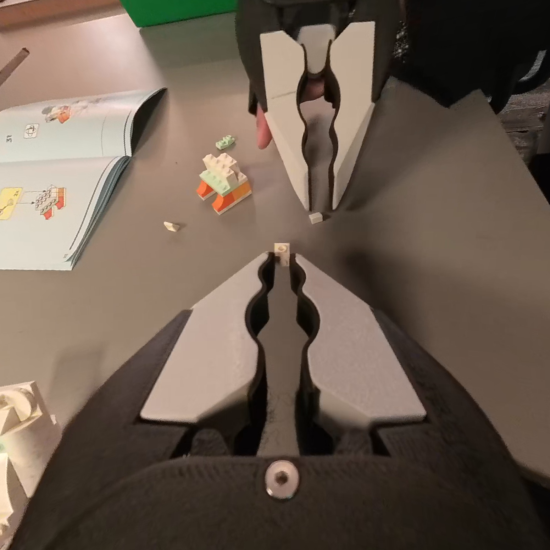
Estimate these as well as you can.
In three-dimensional space, how far apart are the grey table at (424, 276) and point (14, 345)?
(a) 27.2 cm
(b) 13.7 cm
(a)

in the picture how much farther away the open instruction booklet at (37, 202) is than the grey table at (424, 276)
(a) 9.4 cm
(b) 18.5 cm
(a)

Along the optical axis, what's the offset from the small white one-stud brick at (282, 250) to the mint plate at (226, 140)?
(a) 7.2 cm
(b) 4.4 cm
(c) 11.9 cm
(d) 19.8 cm
(c)

Tell me how far into the scene point (102, 72) sits, measured from the camera.
(a) 40.2 cm
(b) 8.4 cm
(c) 88.0 cm
(d) 18.3 cm
(a)

Tell me if point (155, 314) is beyond 10 cm from the camera.
(a) No
(b) Yes
(b)

Compute the depth of point (14, 345) in camera coordinates.
(a) 19.8 cm
(b) 195.4 cm
(c) 91.0 cm
(d) 42.4 cm
(a)

point (284, 435) or point (459, 32) nearer to camera
(a) point (459, 32)
(b) point (284, 435)
(b)

I need to know which of point (56, 160) and point (470, 208) is farther from the camera.
(a) point (470, 208)
(b) point (56, 160)
(b)

